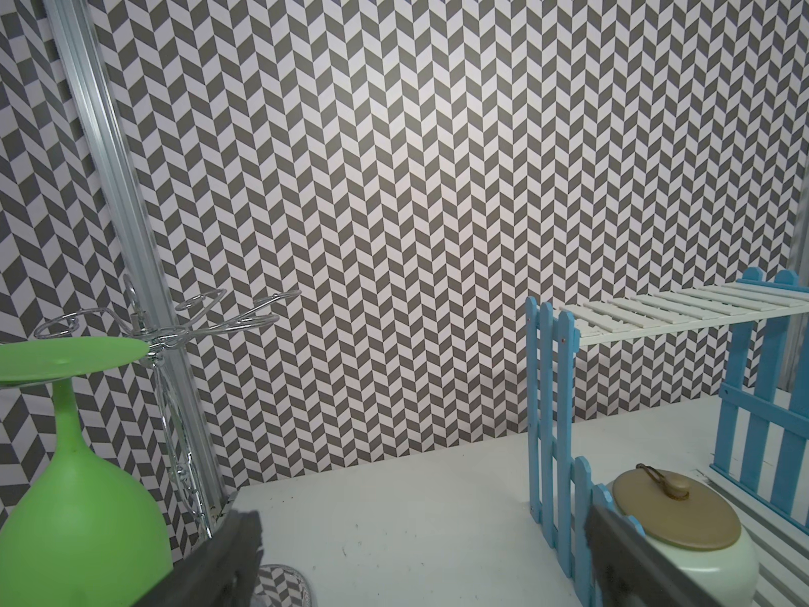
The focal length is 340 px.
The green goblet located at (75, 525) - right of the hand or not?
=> No.
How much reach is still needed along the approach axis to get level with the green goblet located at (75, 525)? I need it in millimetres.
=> 56 millimetres.
